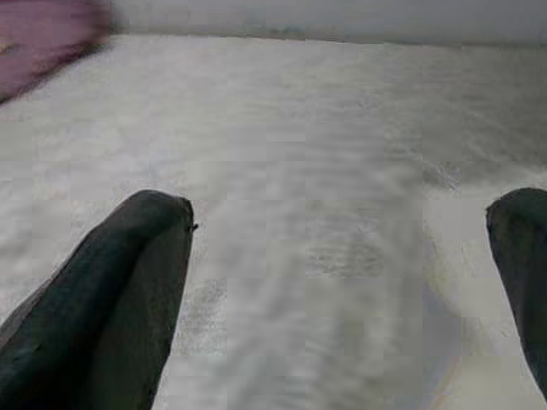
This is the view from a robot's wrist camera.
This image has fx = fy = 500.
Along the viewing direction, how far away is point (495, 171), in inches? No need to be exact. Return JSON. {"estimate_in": 29}
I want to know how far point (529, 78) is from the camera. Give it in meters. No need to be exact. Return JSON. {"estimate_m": 0.97}
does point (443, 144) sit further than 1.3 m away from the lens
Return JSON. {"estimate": false}
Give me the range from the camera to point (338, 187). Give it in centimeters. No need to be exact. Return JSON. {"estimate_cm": 73}
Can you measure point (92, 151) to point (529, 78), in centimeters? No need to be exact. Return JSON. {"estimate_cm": 85}
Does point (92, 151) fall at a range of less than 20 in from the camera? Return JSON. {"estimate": false}
